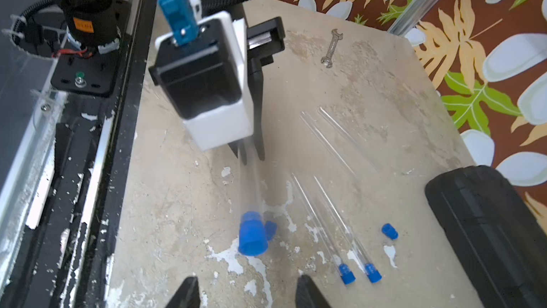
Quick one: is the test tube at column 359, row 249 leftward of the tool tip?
no
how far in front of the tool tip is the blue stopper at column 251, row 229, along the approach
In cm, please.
Approx. 4.2 centimetres.
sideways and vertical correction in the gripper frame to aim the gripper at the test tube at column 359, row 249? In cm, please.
It's 16.1 centimetres to the right and 18.5 centimetres down in the gripper's frame.
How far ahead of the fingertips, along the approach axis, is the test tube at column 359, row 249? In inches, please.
It's 7.6 inches.
